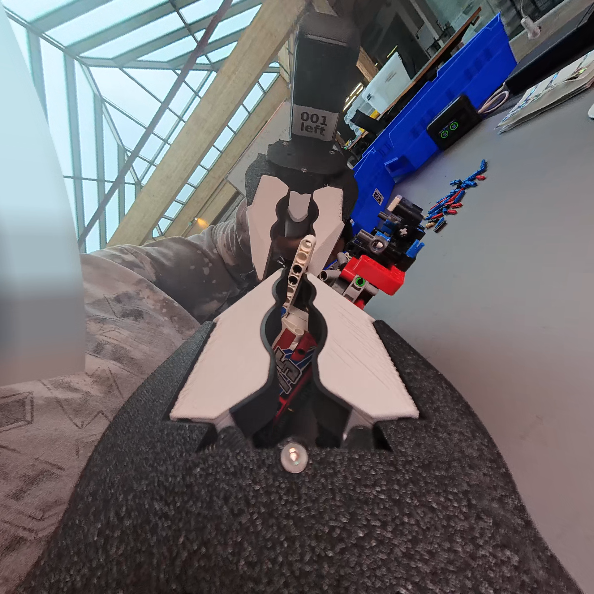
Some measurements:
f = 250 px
- How far is the spot at (57, 86) away from the spot at (354, 144)? Measure in cm. Tell me briefly.
- About 550 cm apart.
- Does the camera see the spot at (215, 396) from a shorter distance than the spot at (99, 64)?
- yes
- Estimate the true distance between the spot at (517, 95) and the spot at (99, 64). Measure in cm. Tell me briefly.
- 735 cm
- What's the straight distance from the spot at (346, 358) over to the spot at (215, 396)? Measure in cm. Tell me briefly.
- Roughly 4 cm in a straight line.
- What's the distance to the spot at (57, 86) from the camera position? Measure in cm. Answer in a sentence.
- Its depth is about 445 cm.
- What distance is the spot at (470, 90) from the camera at? Measure in cm. Tell me briefly.
- Close to 52 cm.
- Check the photo: how much farther is the spot at (354, 144) than the spot at (517, 95)? Measure in cm. Tell me briefly.
- Approximately 456 cm.
